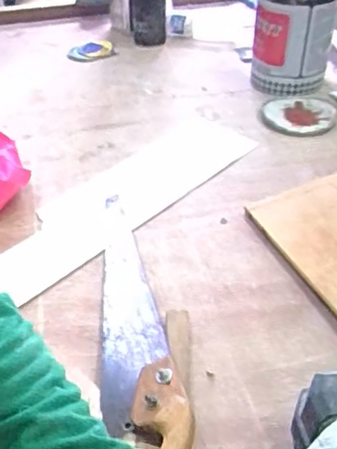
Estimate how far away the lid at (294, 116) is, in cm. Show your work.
Endpoints: (259, 114), (336, 114)
True size ≈ 16.5 cm
Apparent size = 336 − 259 = 77 px
Focal length ≈ 550 px
Distance from the camera = focal length × true size / apparent size = 550 × 16.5 / 77 = 117.9 cm
